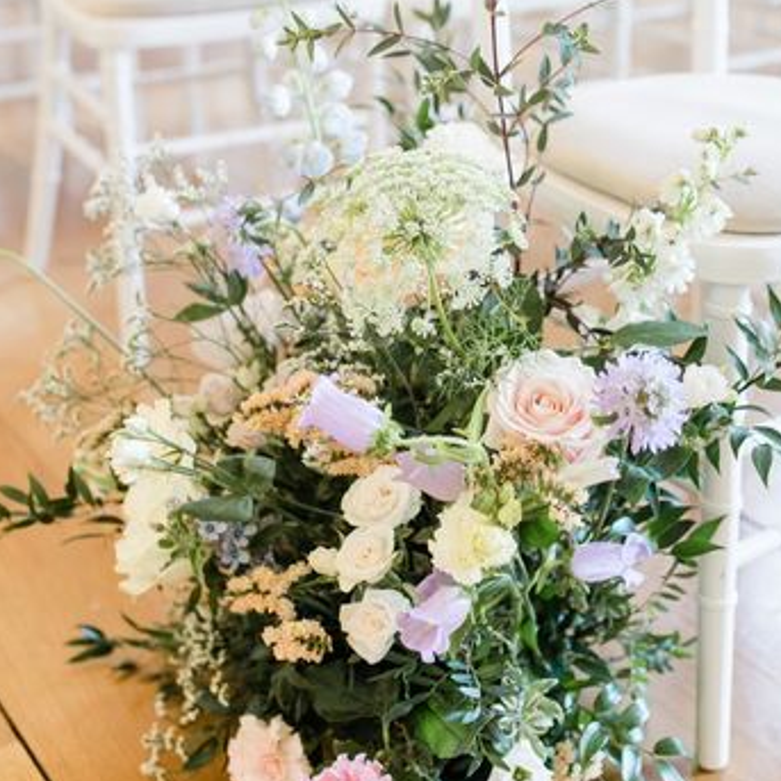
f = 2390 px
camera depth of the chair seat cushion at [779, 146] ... 6 feet
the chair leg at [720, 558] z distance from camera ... 6 feet
